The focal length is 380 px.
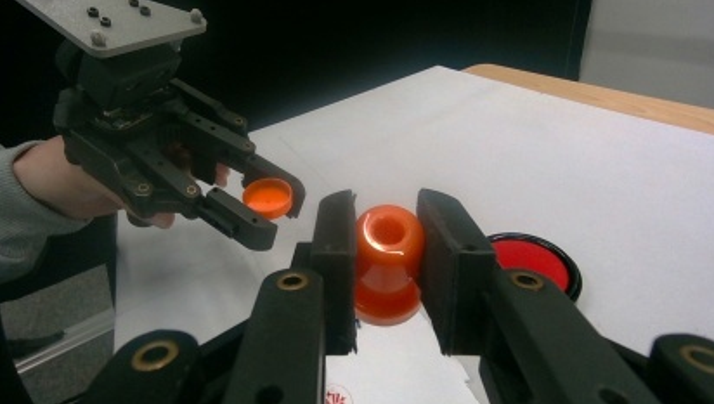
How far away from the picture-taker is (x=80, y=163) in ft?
0.65

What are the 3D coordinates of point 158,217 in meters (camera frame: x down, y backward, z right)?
(0.009, -0.216, -0.115)

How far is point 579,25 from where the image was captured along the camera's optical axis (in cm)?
137.3

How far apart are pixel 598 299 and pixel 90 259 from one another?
4.674 feet

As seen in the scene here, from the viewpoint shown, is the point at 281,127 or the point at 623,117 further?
the point at 281,127

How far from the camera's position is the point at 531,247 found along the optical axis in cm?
24.5

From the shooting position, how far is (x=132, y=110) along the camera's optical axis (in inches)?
7.89

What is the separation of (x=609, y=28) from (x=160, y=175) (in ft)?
5.78

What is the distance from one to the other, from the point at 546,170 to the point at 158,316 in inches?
13.12

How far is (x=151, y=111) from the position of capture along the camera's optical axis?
205 mm

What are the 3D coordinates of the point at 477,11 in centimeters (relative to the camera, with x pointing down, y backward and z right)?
(-49.5, -97.3, 31.2)

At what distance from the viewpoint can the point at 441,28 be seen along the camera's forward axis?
926 millimetres

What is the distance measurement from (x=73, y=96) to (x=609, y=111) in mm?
468

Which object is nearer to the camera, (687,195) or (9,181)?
(9,181)

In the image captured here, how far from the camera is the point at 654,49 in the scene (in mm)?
1357

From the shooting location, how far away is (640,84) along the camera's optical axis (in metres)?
1.44

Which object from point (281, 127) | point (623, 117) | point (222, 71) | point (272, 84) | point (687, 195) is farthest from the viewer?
point (272, 84)
